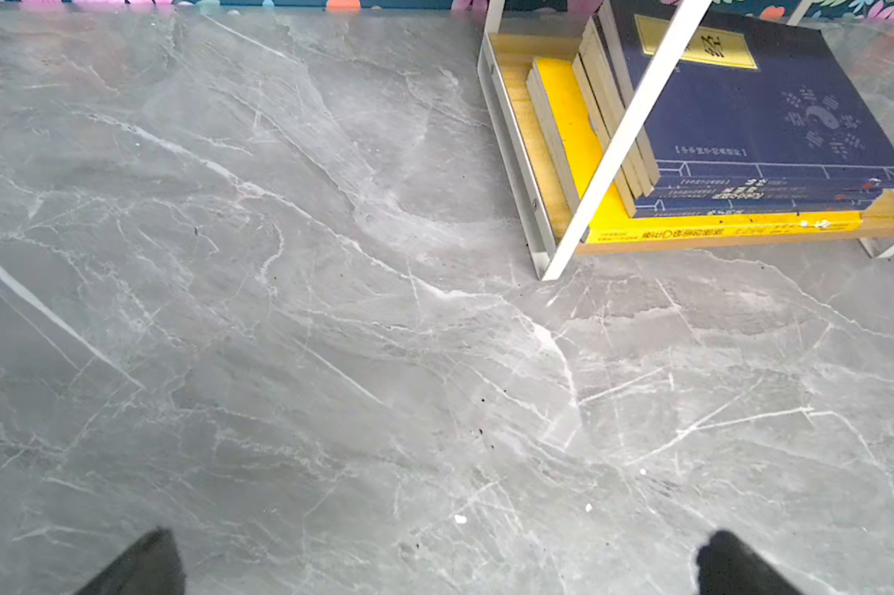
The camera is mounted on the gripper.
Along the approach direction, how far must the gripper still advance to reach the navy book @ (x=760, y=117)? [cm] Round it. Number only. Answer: 28
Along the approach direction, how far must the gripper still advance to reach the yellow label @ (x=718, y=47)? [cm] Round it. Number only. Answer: 32
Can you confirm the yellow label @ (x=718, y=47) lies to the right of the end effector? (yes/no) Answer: yes
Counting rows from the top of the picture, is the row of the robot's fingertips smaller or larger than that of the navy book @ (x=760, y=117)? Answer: larger
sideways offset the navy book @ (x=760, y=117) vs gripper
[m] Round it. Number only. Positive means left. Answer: -0.20
